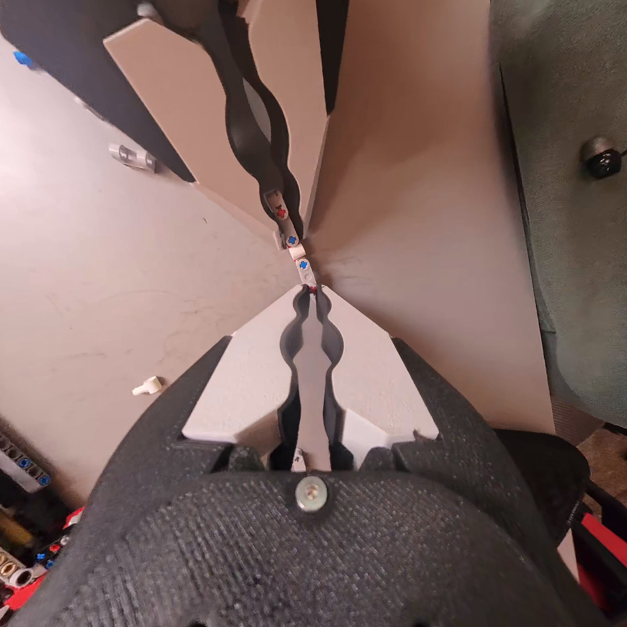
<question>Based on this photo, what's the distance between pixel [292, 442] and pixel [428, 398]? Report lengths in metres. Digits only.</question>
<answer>0.150</answer>
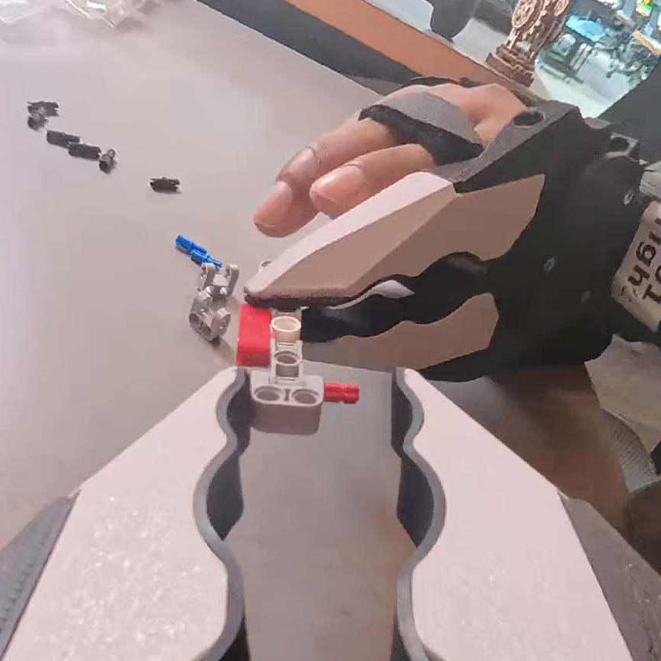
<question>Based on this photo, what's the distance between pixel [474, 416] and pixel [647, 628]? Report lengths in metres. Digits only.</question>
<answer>0.245</answer>
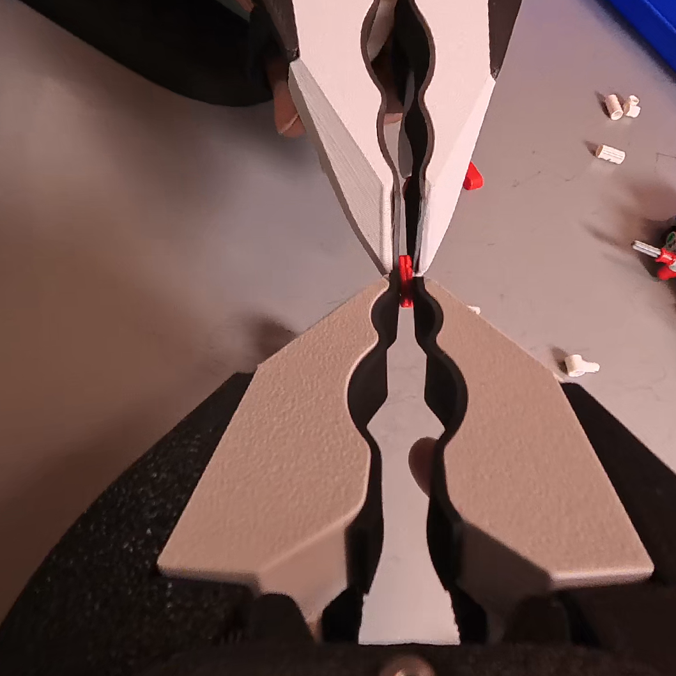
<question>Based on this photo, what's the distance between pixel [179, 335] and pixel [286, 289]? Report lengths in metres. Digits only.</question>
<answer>0.046</answer>
